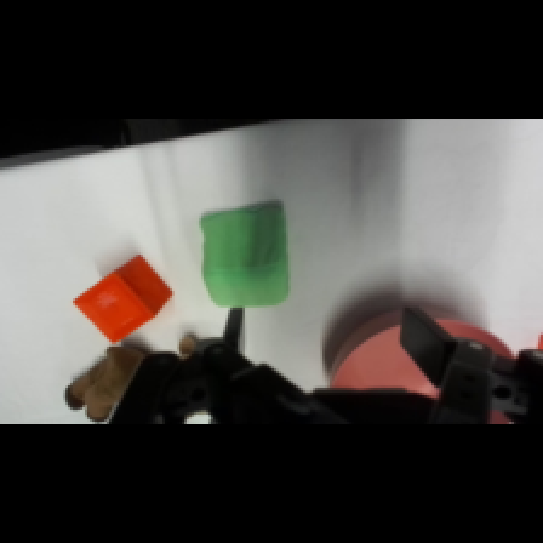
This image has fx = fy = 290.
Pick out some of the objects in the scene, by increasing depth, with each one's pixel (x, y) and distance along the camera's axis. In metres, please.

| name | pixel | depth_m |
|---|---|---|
| green cloth block | [246, 263] | 0.258 |
| orange cube | [134, 294] | 0.268 |
| brown teddy bear | [103, 389] | 0.308 |
| pink round plate | [374, 357] | 0.327 |

